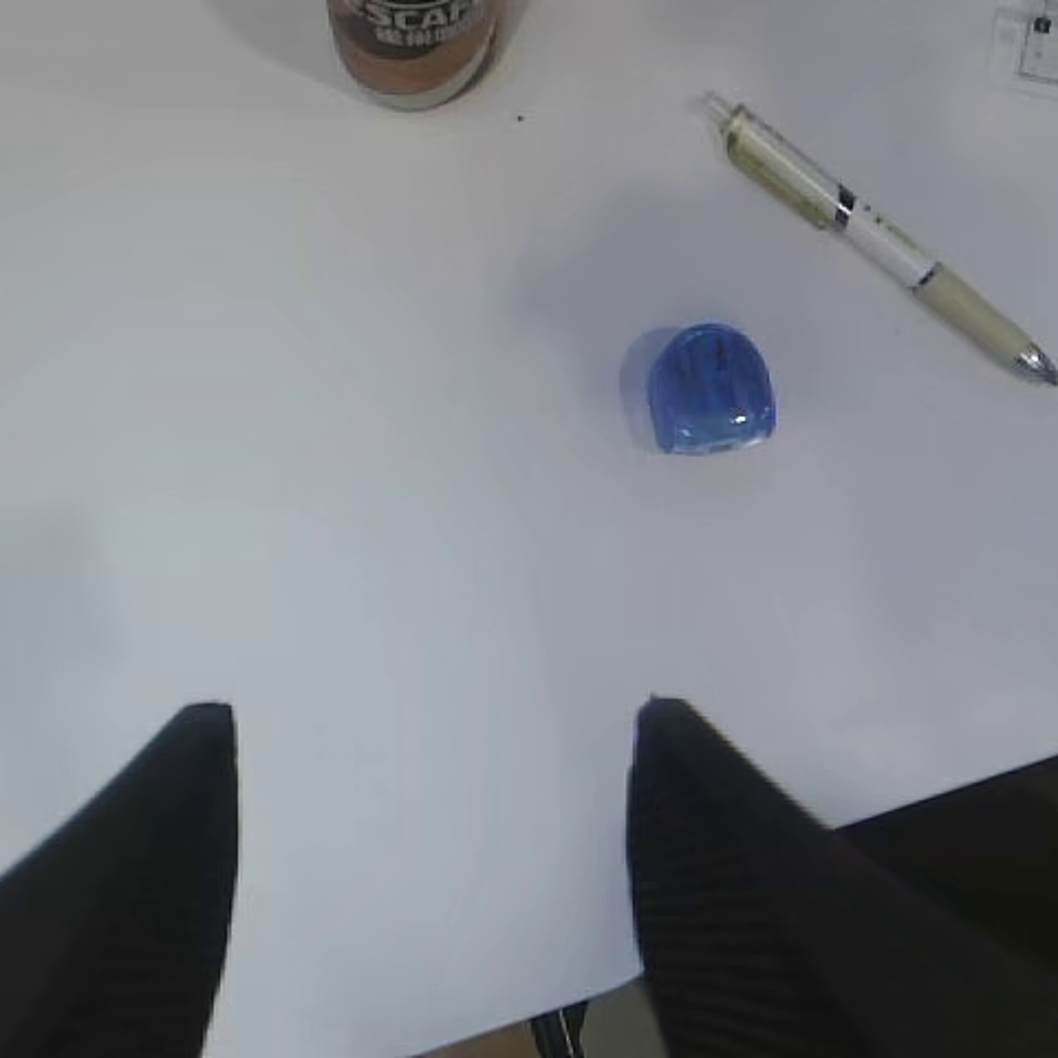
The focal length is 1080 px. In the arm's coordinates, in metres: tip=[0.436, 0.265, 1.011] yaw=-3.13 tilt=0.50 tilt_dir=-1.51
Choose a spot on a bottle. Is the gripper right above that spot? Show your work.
Bottle: pixel (415, 54)
Spot straight below the gripper: (445, 685)
Error right in the image ≈ -0.009 m
Error up in the image ≈ 0.194 m
Image right, in the arm's axes = (cos(yaw), sin(yaw)) = (cos(-3.13), sin(-3.13)) = (-1.000, -0.012)
Image up, in the arm's axes = (-sin(yaw), cos(yaw)) = (0.012, -1.000)
Move = error right × image right + error up × image up = -0.009 × (-1.000, -0.012) + 0.194 × (0.012, -1.000) = (0.011, -0.194) m
Target = tip + move = (0.436, 0.265) + (0.011, -0.194) = (0.447, 0.071) m
Length of the move = √(0.011² + (-0.194)²) = 0.194 m
Lined up (within 0.02 m)? 0.194 ≥ 0.02, so no
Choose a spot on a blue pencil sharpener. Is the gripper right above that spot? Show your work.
Blue pencil sharpener: pixel (708, 384)
Spot straight below the gripper: (445, 685)
Error right in the image ≈ 0.084 m
Error up in the image ≈ 0.096 m
Image right, in the arm's axes = (cos(yaw), sin(yaw)) = (cos(-3.13), sin(-3.13)) = (-1.000, -0.012)
Image up, in the arm's axes = (-sin(yaw), cos(yaw)) = (0.012, -1.000)
Move = error right × image right + error up × image up = 0.084 × (-1.000, -0.012) + 0.096 × (0.012, -1.000) = (-0.083, -0.097) m
Target = tip + move = (0.436, 0.265) + (-0.083, -0.097) = (0.353, 0.168) m
Length of the move = √((-0.083)² + (-0.097)²) = 0.128 m
Lined up (within 0.02 m)? 0.128 ≥ 0.02, so no
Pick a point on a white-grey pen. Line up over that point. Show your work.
White-grey pen: pixel (757, 148)
Spot straight below the gripper: (445, 685)
Error right in the image ≈ 0.104 m
Error up in the image ≈ 0.178 m
Image right, in the arm's axes = (cos(yaw), sin(yaw)) = (cos(-3.13), sin(-3.13)) = (-1.000, -0.012)
Image up, in the arm's axes = (-sin(yaw), cos(yaw)) = (0.012, -1.000)
Move = error right × image right + error up × image up = 0.104 × (-1.000, -0.012) + 0.178 × (0.012, -1.000) = (-0.102, -0.179) m
Target = tip + move = (0.436, 0.265) + (-0.102, -0.179) = (0.334, 0.086) m
Length of the move = √((-0.102)² + (-0.179)²) = 0.206 m
Lined up already (within 0.02 m)? 0.206 ≥ 0.02, so no
